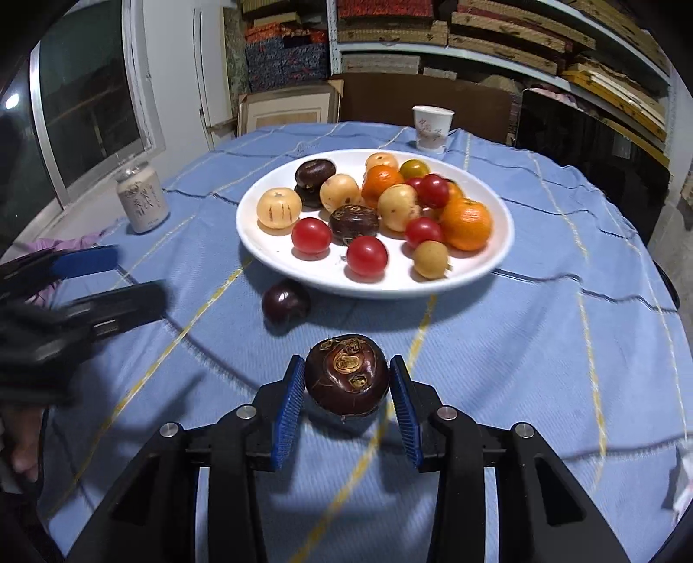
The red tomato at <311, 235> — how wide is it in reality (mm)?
31

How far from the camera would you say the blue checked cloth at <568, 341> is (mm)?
155

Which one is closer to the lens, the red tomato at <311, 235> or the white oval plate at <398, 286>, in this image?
white oval plate

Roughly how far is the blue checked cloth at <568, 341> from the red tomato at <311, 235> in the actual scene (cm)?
22.1

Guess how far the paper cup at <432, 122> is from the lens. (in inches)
14.6

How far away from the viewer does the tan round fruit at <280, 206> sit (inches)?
8.4

